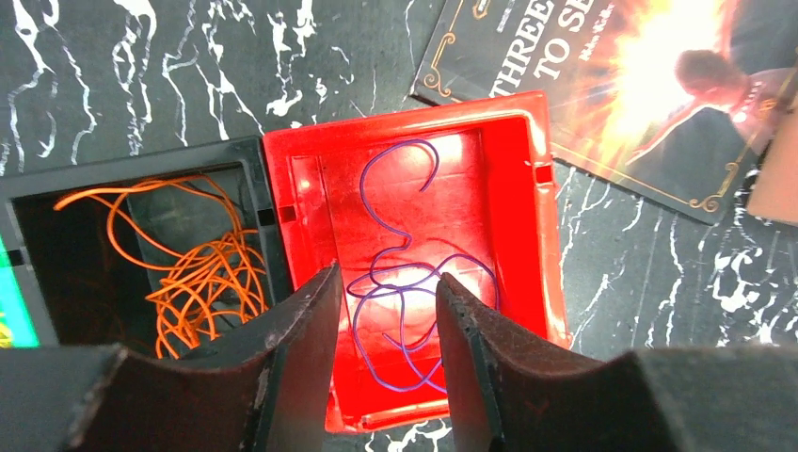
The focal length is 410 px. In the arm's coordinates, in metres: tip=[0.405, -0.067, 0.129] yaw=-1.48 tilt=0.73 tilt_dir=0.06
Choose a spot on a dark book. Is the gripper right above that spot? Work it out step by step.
Dark book: pixel (663, 74)
Where the gripper would land: (382, 232)
Offset right in the picture ≈ 0.163 m
Offset up in the picture ≈ 0.095 m
Picture right, in the arm's axes = (cos(yaw), sin(yaw)) = (cos(-1.48), sin(-1.48)) = (0.091, -0.996)
Picture up, in the arm's axes = (-sin(yaw), cos(yaw)) = (0.996, 0.091)
Move = offset right * picture right + offset up * picture up = 0.163 * (0.091, -0.996) + 0.095 * (0.996, 0.091) = (0.109, -0.154) m
Target = tip + move = (0.405, -0.067) + (0.109, -0.154) = (0.514, -0.221) m
Distance to move = sqrt(0.109^2 + (-0.154)^2) = 0.189 m
Lined up (within 0.02 m)? 0.189 >= 0.02, so no
